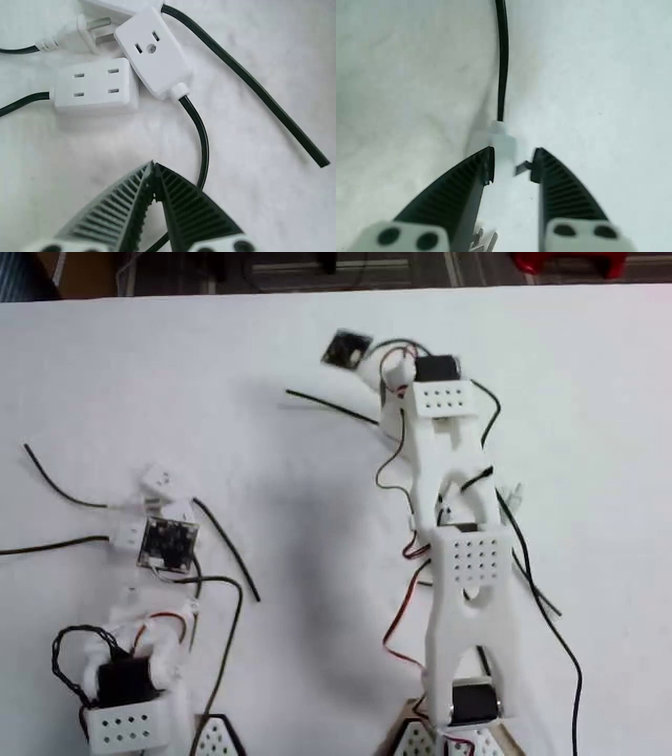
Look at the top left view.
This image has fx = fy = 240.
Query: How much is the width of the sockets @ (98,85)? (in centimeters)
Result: 2.8
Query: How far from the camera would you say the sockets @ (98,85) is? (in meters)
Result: 0.137
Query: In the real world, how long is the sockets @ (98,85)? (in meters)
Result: 0.050
